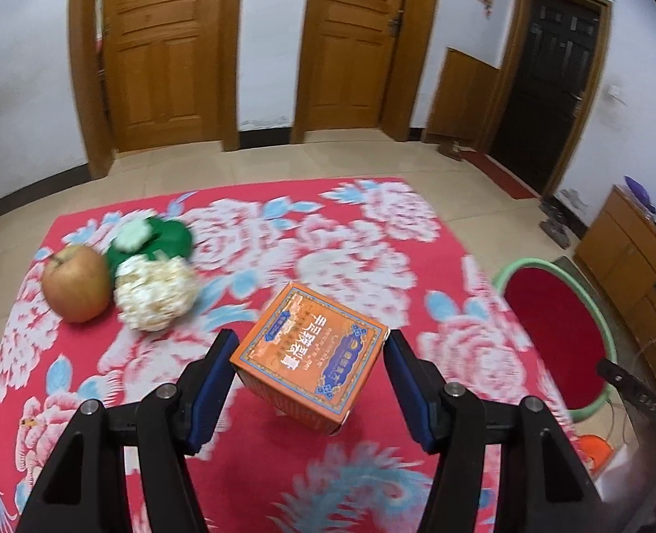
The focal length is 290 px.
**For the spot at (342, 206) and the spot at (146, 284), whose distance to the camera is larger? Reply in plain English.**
It's the spot at (342, 206).

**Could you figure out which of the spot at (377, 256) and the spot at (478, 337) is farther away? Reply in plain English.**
My answer is the spot at (377, 256).

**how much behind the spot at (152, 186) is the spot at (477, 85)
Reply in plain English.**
It's 60.5 cm farther away.

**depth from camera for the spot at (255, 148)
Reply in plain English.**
The spot at (255, 148) sits about 166.9 cm away.

